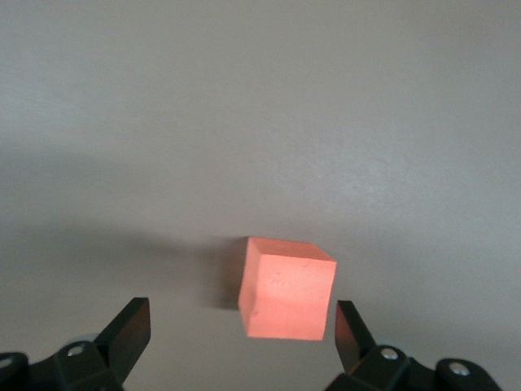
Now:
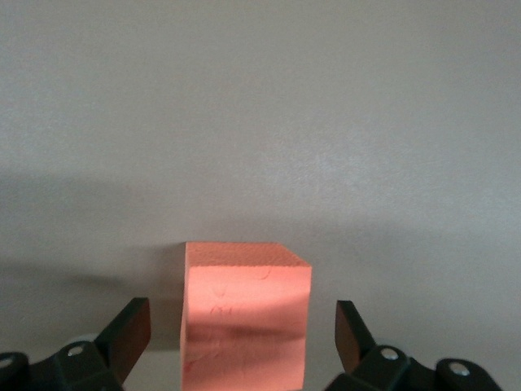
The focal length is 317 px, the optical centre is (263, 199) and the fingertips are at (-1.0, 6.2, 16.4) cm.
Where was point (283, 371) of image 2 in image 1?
[311, 327]
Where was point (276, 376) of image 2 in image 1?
[306, 330]
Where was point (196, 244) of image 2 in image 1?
[256, 239]
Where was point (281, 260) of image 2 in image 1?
[316, 255]
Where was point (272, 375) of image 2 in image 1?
[304, 328]
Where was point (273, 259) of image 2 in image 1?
[311, 254]
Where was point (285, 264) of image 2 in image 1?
[319, 258]
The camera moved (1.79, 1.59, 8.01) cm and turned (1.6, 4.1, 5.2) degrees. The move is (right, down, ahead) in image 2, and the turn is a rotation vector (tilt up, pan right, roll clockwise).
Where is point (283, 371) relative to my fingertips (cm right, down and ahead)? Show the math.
Match in image 1: (311, 327)
Lens distortion: small
Corrected for the turn = (311, 327) rotated by (-1.6, -4.1, -5.2) degrees = (300, 332)
Shift in y = 332 - 371 = -39 px
Pixels from centre = 332 - 199 = 133 px
Depth = (focal length × move down - pixels from centre × move ahead) / shift = (317 × 1.59 - 133 × 8.01) / (-39) = (504.03 - 1065.33) / (-39) = -561.3 / (-39) = 14.4 cm
Right of the camera ≈ 1.0 cm
Down from the camera ≈ 7.9 cm
From the fingertips = (right, down, depth) - fingertips = (1.0, 7.9, 14.4) - (-1.0, 6.2, 16.4) = (2.0, 1.7, -2.0) cm
If I closed now, would that point be between the fingertips? maybe
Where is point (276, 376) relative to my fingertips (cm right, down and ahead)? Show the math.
Match in image 1: (306, 330)
Lens distortion: small
Corrected for the turn = (306, 330) rotated by (-1.6, -4.1, -5.2) degrees = (296, 336)
Shift in y = 336 - 376 = -40 px
Pixels from centre = 336 - 199 = 137 px
Depth = (focal length × move down - pixels from centre × move ahead) / shift = (317 × 1.59 - 137 × 8.01) / (-40) = (504.03 - 1097.37) / (-40) = -593.34 / (-40) = 14.8 cm
Right of the camera = (x - centre x) × depth / focal length = (276 - 263) × 14.8 / 317 = 0.6 cm
Down from the camera = (y - centre y) × depth / focal length = (376 - 199) × 14.8 / 317 = 8.3 cm
From the fingertips = (right, down, depth) - fingertips = (0.6, 8.3, 14.8) - (-1.0, 6.2, 16.4) = (1.6, 2.1, -1.6) cm
If I closed now, would that point be between the fingertips? no
